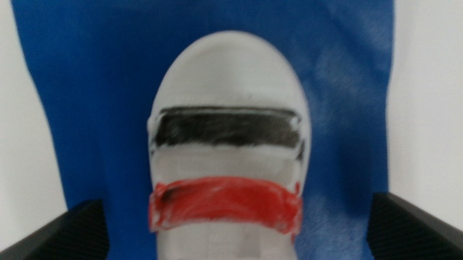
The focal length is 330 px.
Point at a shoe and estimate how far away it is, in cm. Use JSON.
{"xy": [228, 166], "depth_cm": 10.5}
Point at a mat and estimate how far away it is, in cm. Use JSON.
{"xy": [87, 72], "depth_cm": 12.2}
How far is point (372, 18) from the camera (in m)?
0.116
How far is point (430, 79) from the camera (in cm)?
12.0
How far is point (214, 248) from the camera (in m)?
0.104
